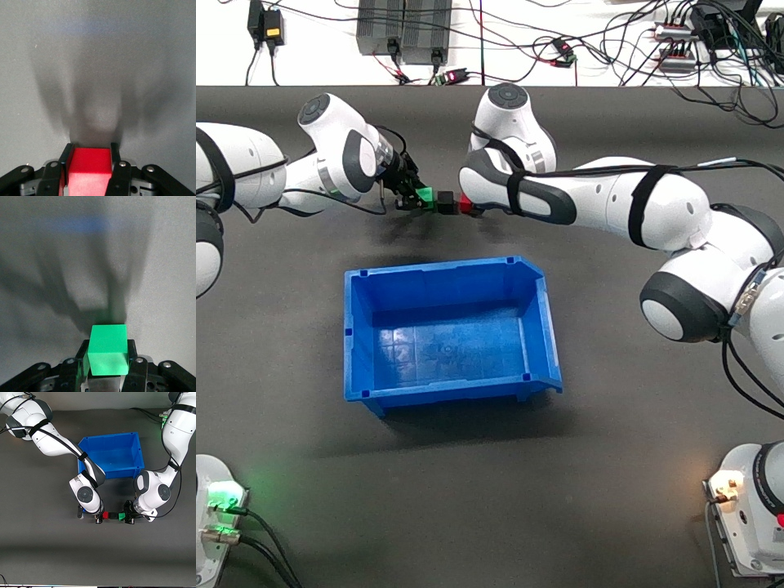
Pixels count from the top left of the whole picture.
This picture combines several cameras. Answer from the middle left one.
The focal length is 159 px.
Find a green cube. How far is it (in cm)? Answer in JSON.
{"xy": [108, 355], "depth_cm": 13.1}
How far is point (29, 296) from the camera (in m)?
0.14
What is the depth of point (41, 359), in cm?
19.1
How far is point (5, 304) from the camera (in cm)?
14.4
